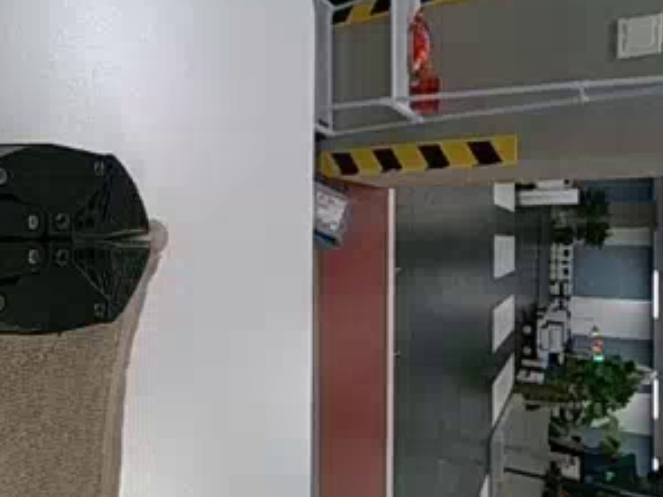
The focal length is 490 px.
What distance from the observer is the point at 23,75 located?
201 millimetres

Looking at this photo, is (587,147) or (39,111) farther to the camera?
(587,147)

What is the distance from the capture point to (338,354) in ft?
7.565

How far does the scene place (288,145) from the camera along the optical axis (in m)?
0.387

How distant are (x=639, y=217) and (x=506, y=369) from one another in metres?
7.724

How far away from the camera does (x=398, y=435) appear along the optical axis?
3086mm

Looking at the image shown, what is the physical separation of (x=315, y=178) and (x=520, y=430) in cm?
697.7

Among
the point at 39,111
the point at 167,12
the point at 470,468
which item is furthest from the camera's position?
the point at 470,468

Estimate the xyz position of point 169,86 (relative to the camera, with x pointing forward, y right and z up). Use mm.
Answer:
(274, -93, 93)

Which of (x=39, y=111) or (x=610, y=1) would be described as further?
(x=610, y=1)

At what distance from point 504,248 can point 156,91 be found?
729.3 centimetres

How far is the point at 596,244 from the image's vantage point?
509.92 inches

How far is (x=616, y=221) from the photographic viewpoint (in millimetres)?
12778

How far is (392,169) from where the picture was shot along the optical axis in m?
1.980

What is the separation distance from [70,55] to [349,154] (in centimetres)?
184.3

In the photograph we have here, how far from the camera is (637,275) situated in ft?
41.781

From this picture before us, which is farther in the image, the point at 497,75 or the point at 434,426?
the point at 434,426

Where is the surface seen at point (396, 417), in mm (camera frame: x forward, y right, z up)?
(3055, 400, -1045)

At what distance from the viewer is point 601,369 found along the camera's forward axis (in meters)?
8.154

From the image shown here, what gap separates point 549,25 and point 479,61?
24.7cm

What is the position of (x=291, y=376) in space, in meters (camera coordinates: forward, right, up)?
(0.394, -0.033, -0.103)

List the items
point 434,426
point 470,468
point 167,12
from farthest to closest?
point 470,468, point 434,426, point 167,12

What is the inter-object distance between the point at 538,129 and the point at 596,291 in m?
13.143
